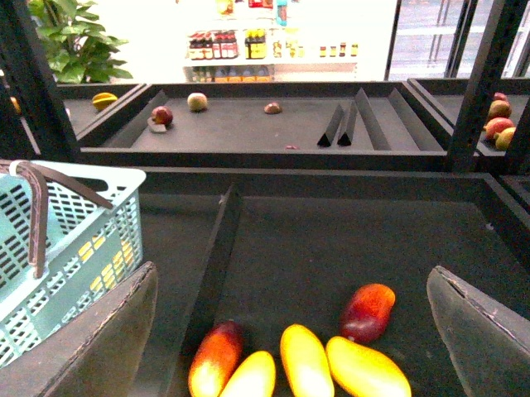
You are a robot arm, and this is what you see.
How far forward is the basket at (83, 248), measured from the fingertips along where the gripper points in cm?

28.3

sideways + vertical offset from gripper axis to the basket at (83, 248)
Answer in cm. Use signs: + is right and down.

(-26.0, 21.2)

